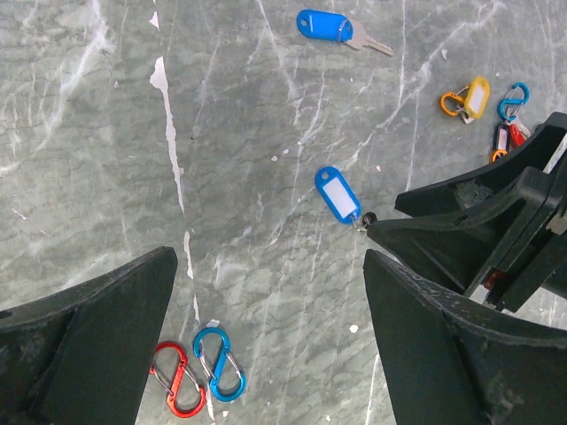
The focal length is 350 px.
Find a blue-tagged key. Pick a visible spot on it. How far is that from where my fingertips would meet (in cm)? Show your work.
Where the fingertips would meet: at (285, 258), depth: about 14.9 cm
Blue-tagged key: at (331, 185), depth: about 26.4 cm
Forward = object depth - fingertip depth = 26.4 - 14.9 = 11.5 cm
Right of the fingertips: about 3.6 cm
Down from the fingertips: about -4.1 cm
Straight-line distance = sqrt(forward^2 + right^2 + down^2) = sqrt(11.5^2 + 3.6^2 + (-4.1)^2) = 12.7 cm
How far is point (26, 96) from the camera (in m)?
0.191
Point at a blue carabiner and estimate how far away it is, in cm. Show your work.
Pixel: (225, 354)
Edge pixels: (203, 328), (234, 399)
Apparent span = sqrt((234 - 203)^2 + (399 - 328)^2) = 77 px
Actual span: about 5.2 cm
Distance from the camera = focal length * actual span / apparent span = 350 * 5.2 / 77 = 23.6 cm
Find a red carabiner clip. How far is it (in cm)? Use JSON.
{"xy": [172, 390], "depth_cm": 21.1}
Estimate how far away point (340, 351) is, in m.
0.266
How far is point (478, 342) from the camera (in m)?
0.061
